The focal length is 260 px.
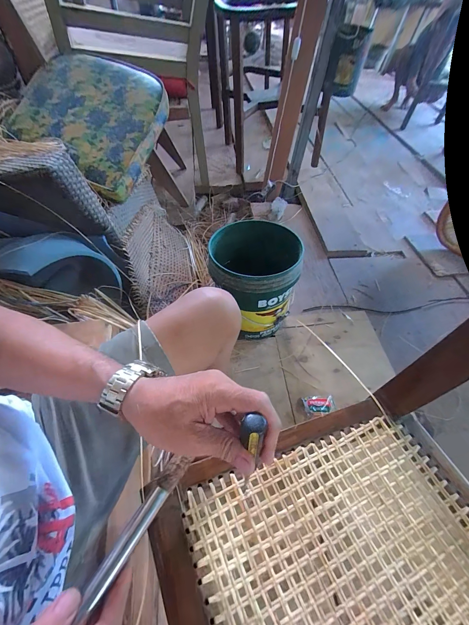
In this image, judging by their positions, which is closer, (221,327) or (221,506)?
(221,506)

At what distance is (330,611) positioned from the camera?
27.9cm

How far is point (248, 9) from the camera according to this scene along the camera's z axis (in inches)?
52.58

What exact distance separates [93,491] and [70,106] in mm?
1036

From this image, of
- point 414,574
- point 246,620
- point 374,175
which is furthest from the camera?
point 374,175

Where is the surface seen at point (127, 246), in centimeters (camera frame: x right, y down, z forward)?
(-31.7, -19.7, 78.1)

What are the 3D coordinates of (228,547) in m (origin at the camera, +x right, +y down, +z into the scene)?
(-0.007, 0.271, 0.304)

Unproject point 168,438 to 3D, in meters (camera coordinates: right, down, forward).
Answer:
(-0.057, 0.110, 0.230)

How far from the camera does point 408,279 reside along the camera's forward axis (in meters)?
1.176

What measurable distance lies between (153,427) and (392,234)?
1.563m

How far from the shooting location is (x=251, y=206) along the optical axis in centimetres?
150.0

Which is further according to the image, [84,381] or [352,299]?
[352,299]

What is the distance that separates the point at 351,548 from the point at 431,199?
2.010m

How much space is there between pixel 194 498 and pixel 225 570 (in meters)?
0.076

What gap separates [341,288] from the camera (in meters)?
1.147

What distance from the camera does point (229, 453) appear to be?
23.7 cm

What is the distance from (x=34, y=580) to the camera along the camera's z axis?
260mm

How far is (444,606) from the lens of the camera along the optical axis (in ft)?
0.944

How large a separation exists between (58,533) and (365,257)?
1355 millimetres

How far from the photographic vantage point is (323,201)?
1.460 m

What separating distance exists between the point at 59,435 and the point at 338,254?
48.76 inches

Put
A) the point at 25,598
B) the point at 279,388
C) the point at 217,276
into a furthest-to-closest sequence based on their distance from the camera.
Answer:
the point at 279,388 → the point at 217,276 → the point at 25,598

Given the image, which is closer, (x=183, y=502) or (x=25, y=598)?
(x=25, y=598)
